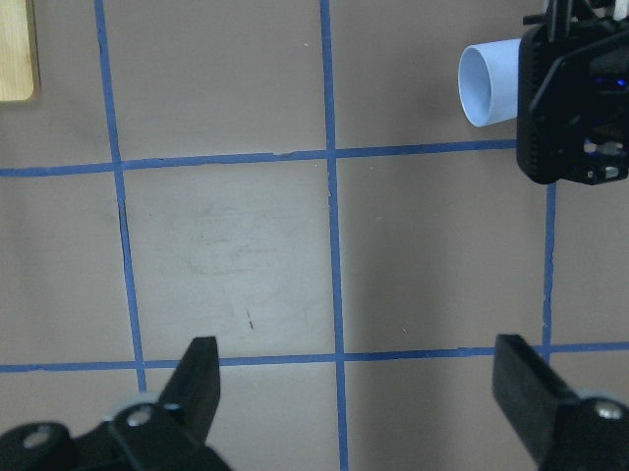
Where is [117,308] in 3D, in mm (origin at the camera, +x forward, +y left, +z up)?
(532, 237, -87)

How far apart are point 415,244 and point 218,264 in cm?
22.2

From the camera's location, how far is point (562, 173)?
0.233 m

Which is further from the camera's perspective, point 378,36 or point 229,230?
point 229,230

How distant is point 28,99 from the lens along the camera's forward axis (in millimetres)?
494

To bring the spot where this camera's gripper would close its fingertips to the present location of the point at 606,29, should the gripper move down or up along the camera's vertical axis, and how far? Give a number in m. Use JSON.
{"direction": "up", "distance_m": 0.155}

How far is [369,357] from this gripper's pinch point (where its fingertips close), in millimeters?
392

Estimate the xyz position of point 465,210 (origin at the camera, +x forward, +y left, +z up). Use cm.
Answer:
(50.4, -15.7, 2.6)

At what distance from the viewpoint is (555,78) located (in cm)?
23.9

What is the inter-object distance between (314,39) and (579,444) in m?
0.466

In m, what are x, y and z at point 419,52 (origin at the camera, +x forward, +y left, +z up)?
(0.480, -0.101, 0.190)

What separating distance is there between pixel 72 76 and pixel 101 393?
14.42 inches

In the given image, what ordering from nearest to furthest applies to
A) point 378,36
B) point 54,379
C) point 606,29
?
1. point 606,29
2. point 378,36
3. point 54,379

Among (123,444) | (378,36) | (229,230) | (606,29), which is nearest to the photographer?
(123,444)

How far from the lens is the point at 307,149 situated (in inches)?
19.61

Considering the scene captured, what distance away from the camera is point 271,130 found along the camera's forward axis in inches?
19.52

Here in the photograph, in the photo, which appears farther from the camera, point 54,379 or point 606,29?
point 54,379

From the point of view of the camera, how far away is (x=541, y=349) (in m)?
0.528

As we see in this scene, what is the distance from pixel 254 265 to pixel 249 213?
0.059 meters

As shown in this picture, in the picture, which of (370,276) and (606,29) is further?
(370,276)

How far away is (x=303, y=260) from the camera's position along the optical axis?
0.518 metres

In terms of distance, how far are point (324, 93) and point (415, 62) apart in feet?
0.327

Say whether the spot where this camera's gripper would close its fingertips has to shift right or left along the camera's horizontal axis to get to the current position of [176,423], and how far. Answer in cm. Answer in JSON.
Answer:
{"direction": "left", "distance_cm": 4.5}

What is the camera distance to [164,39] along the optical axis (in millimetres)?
483

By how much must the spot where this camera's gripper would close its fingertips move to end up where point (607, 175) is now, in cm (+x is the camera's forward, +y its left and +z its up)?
(6.8, -13.0, 6.8)

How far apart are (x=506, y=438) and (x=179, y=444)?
56.1 cm

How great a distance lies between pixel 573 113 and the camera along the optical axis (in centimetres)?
22.9
